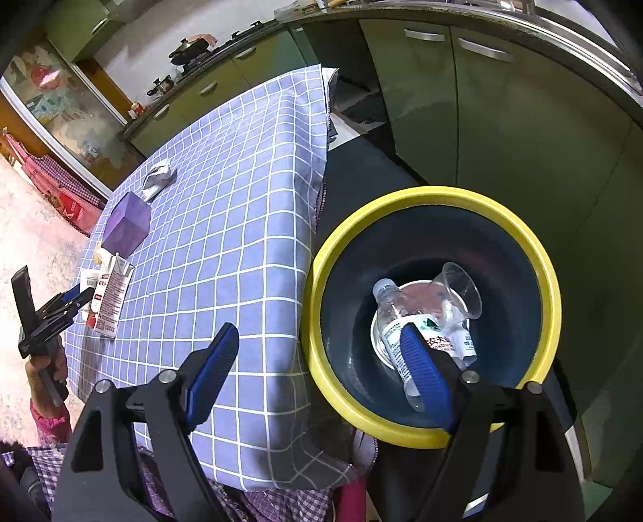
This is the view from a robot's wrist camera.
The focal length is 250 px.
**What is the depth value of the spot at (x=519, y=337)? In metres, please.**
0.172 m.

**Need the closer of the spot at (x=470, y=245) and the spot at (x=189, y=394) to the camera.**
The spot at (x=189, y=394).

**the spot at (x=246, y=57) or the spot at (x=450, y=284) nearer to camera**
The spot at (x=450, y=284).

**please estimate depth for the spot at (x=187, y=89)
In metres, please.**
1.101 m.

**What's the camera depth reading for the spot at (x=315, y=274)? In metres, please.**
0.225 m.

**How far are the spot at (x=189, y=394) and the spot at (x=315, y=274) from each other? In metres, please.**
0.169 m.

